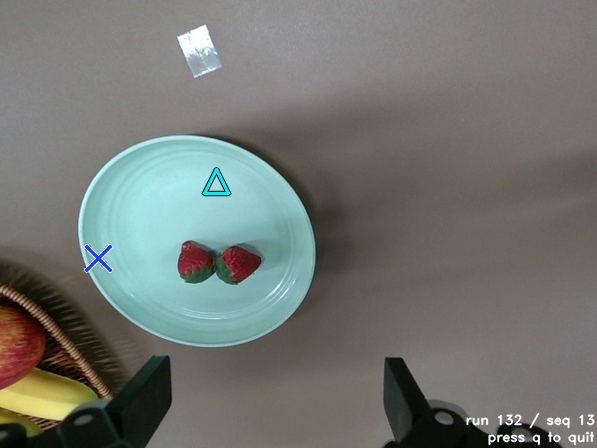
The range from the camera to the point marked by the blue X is 31.3 cm.
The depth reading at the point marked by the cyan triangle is 30.2 cm.
